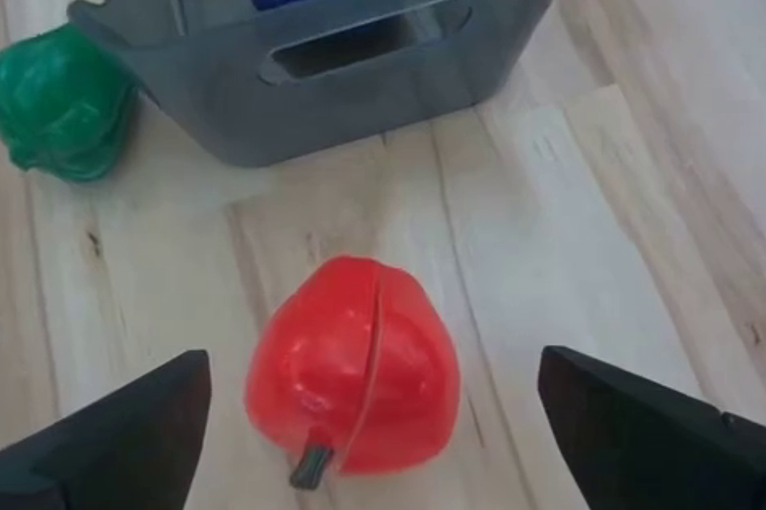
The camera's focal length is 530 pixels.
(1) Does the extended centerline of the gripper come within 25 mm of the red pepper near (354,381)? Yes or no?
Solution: yes
